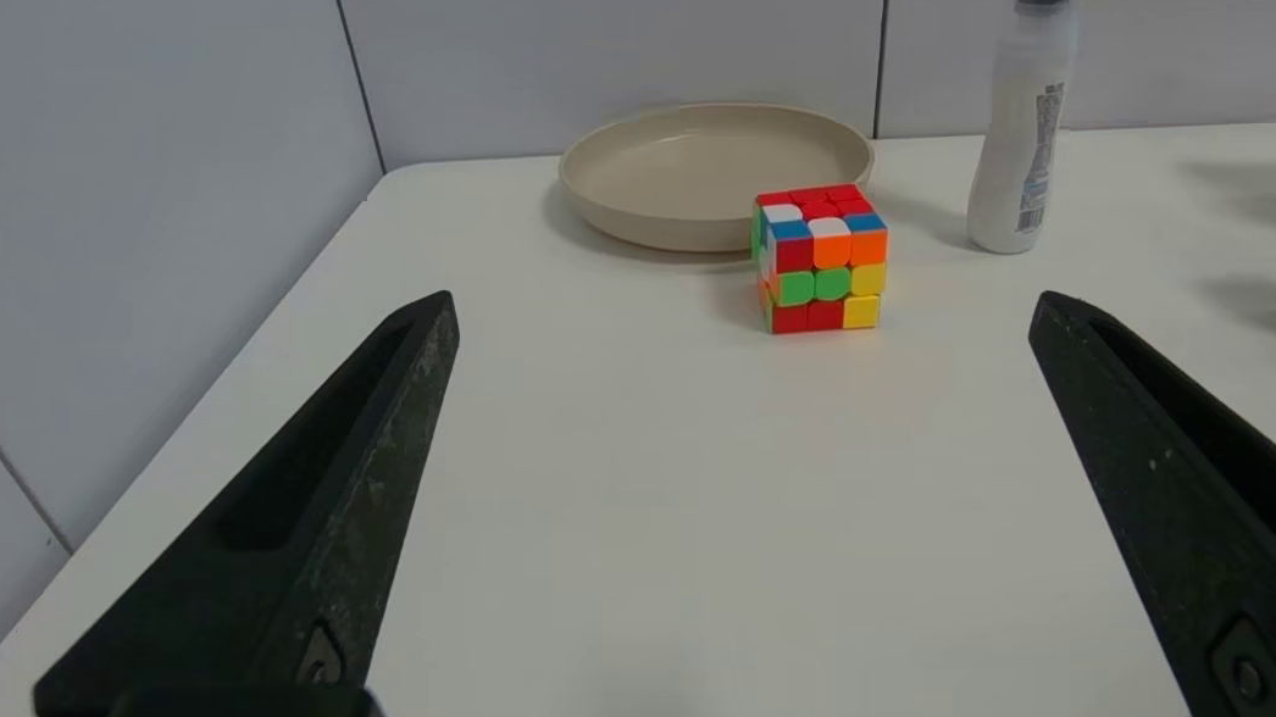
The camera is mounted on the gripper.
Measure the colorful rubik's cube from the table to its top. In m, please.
0.058 metres

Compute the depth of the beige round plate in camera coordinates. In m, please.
0.576 metres

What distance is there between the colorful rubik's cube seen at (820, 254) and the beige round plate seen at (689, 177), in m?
0.217 metres

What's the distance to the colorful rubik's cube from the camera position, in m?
0.382 metres

